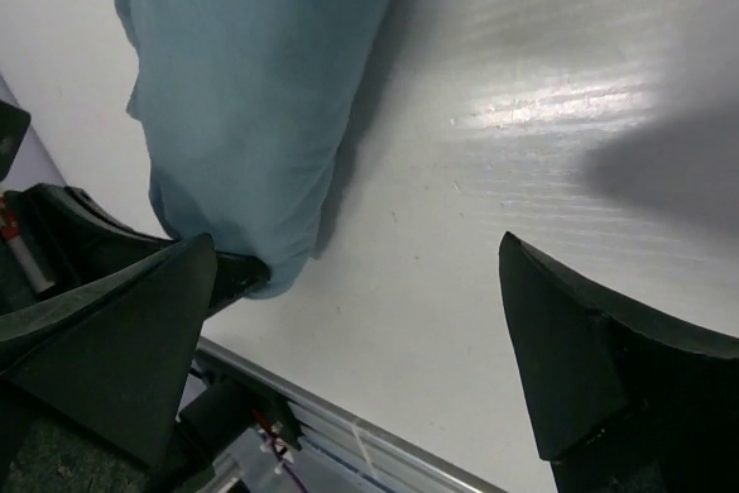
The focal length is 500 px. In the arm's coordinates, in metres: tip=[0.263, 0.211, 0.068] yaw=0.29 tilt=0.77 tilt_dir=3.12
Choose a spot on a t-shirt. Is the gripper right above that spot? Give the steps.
T-shirt: at (263, 76)
Spot straight below the gripper: (467, 165)
Gap right in the image ≈ -0.055 m
Gap up in the image ≈ 0.034 m
Image right, in the arm's axes = (cos(yaw), sin(yaw)) = (cos(0.29), sin(0.29)) = (0.958, 0.286)
Image up, in the arm's axes = (-sin(yaw), cos(yaw)) = (-0.286, 0.958)
Move = gap right × image right + gap up × image up = -0.055 × (0.958, 0.286) + 0.034 × (-0.286, 0.958) = (-0.062, 0.017) m
New position = tip + move = (0.263, 0.211) + (-0.062, 0.017) = (0.201, 0.228) m
Length of the move = √((-0.062)² + 0.017²) = 0.064 m
Lined up (within 0.02 m)? 0.064 ≥ 0.02, so no
